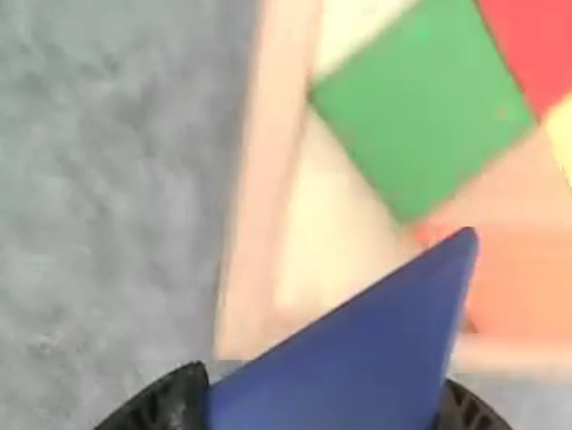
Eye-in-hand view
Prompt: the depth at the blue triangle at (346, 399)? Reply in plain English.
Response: The photo places the blue triangle at (346, 399) at a depth of 0.118 m.

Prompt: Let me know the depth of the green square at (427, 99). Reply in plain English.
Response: The camera is separated from the green square at (427, 99) by 0.156 m.

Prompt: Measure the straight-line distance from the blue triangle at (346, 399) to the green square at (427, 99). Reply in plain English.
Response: Straight-line distance, the blue triangle at (346, 399) to the green square at (427, 99): 0.068 m.

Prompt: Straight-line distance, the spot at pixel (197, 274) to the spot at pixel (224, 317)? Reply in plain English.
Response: The distance from the spot at pixel (197, 274) to the spot at pixel (224, 317) is 0.011 m.

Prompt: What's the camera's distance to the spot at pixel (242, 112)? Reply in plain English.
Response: In camera coordinates, the spot at pixel (242, 112) has a depth of 0.156 m.

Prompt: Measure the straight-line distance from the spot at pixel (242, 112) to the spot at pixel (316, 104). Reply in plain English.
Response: Measured in 3D, the distance from the spot at pixel (242, 112) to the spot at pixel (316, 104) is 0.015 m.

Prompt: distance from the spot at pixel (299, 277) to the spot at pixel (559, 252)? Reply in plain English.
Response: The spot at pixel (559, 252) lies at a distance from the spot at pixel (299, 277) of about 0.063 m.

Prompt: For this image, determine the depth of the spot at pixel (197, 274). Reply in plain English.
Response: Along the camera's viewing axis, the spot at pixel (197, 274) is 0.166 m out.

